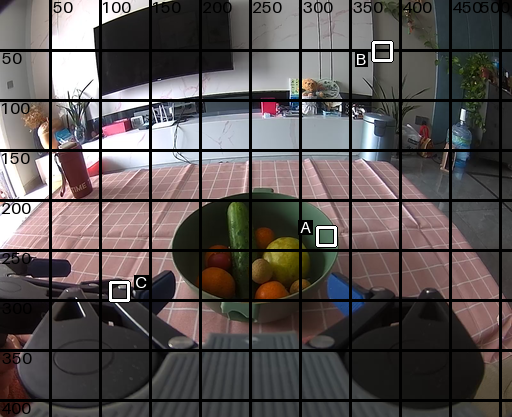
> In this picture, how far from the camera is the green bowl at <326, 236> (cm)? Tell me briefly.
Approximately 28.9 cm.
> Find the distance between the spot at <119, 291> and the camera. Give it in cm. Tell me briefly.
It's 8.1 cm away.
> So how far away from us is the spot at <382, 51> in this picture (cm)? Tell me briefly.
Roughly 148.1 cm from the viewpoint.
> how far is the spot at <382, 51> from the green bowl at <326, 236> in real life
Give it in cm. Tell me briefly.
Close to 214.3 cm.
